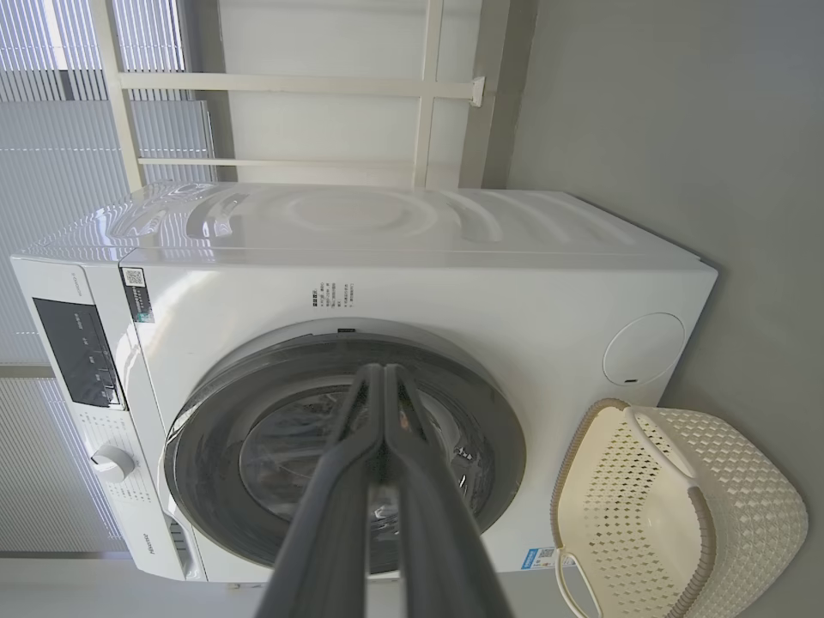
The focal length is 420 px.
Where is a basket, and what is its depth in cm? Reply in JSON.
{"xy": [757, 506], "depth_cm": 35.3}
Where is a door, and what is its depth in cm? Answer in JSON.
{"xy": [482, 420], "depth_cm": 48.7}
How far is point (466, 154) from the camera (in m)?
1.22
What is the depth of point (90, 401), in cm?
48.5
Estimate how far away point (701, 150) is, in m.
0.53
